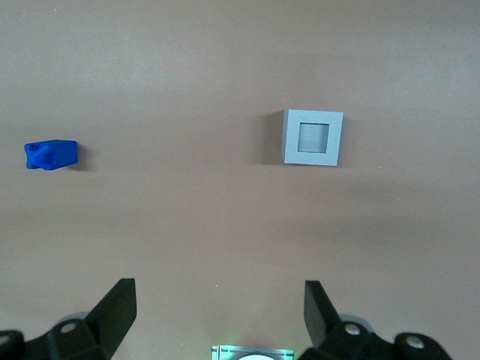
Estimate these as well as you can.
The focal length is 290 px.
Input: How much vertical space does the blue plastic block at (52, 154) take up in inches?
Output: 3.5in
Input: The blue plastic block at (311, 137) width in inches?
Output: 3.7in
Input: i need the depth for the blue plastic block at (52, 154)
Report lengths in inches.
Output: 20.4in
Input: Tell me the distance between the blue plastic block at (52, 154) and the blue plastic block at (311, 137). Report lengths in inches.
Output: 18.3in
